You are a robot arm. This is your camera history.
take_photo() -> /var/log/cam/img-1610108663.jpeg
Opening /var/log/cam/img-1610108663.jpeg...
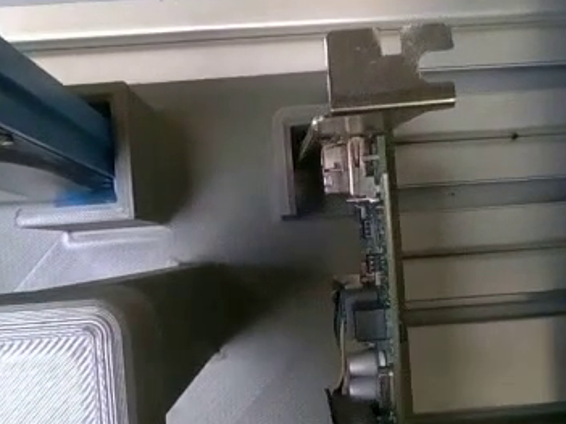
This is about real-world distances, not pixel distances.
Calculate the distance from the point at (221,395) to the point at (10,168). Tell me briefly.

Straight line: 10.5 cm.

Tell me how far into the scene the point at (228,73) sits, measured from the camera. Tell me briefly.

22.3 cm.

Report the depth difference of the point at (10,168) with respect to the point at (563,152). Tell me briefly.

That's about -7.0 cm.

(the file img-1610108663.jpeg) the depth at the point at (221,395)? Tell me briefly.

The camera is 21.2 cm from the point at (221,395).

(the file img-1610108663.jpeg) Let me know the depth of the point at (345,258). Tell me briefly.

Estimated at 21.4 cm.

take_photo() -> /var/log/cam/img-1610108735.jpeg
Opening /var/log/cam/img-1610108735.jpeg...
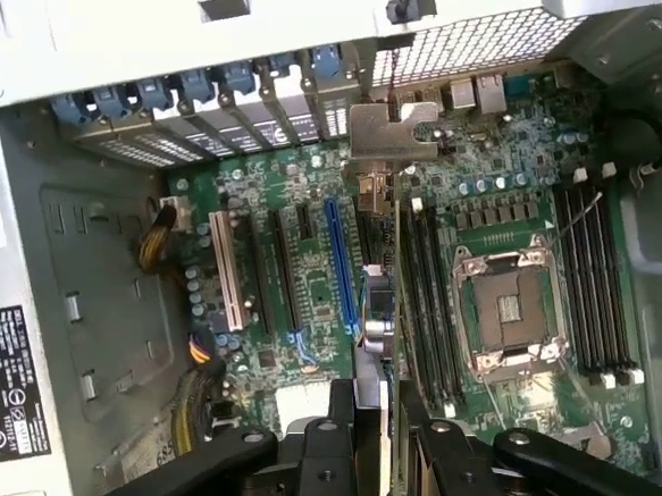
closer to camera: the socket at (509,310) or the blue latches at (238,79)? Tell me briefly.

That would be the blue latches.

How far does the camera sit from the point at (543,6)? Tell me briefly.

Looks like 17.1 cm.

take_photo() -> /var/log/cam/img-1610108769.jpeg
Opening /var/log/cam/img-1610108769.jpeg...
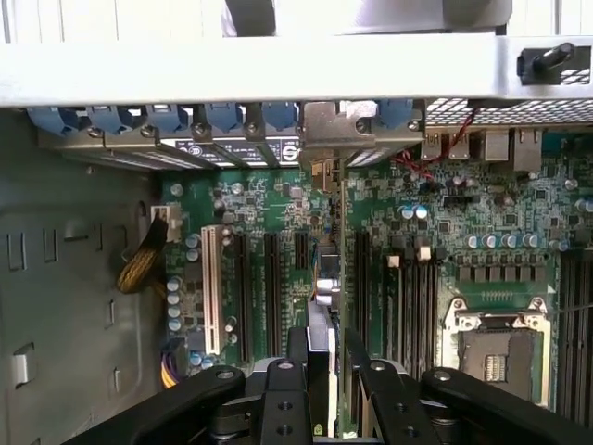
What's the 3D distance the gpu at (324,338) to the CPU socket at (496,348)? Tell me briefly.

Best guess: 18.3 cm.

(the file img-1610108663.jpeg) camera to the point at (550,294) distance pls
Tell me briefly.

Maybe 21.5 cm.

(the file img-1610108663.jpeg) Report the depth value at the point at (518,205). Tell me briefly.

Close to 21.7 cm.

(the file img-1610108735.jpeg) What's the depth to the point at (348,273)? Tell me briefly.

Depth: 32.1 cm.

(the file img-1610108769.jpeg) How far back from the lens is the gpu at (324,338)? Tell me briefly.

13.1 cm.

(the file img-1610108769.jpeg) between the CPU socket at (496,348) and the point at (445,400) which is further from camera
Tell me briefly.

The CPU socket at (496,348) is further.

